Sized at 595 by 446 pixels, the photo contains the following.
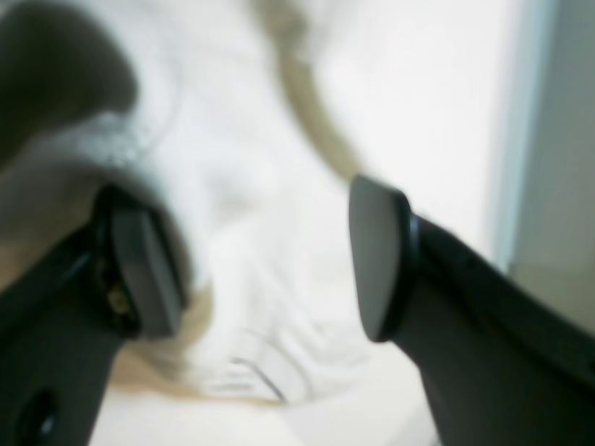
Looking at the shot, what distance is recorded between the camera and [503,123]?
20.41 inches

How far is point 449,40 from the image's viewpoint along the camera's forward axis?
386 mm

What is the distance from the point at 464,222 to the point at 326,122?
11.37 inches

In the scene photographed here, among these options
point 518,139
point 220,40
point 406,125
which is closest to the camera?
point 220,40

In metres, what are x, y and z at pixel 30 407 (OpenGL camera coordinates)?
(-0.044, -0.030, -0.061)

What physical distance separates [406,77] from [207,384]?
288mm

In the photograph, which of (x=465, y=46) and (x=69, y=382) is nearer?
(x=69, y=382)

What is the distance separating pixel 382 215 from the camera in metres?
0.094

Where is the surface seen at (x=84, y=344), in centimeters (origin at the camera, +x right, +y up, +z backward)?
(-4.3, -2.4, -7.6)

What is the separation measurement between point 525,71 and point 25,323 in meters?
0.620

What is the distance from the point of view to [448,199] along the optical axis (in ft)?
1.478

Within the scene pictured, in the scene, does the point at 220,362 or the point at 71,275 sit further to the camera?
the point at 220,362

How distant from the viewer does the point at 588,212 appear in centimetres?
56.8

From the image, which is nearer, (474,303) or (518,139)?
(474,303)

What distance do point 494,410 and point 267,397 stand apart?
0.255 m

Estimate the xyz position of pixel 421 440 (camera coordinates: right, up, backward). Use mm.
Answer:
(165, -292, -538)

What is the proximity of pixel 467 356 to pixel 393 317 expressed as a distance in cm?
2.2

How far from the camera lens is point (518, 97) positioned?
53.5 centimetres

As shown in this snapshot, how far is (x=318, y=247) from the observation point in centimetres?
30.3

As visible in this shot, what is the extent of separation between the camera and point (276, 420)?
0.307m

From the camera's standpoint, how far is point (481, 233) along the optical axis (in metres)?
0.544

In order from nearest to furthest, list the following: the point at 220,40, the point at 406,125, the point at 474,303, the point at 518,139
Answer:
the point at 474,303 → the point at 220,40 → the point at 406,125 → the point at 518,139
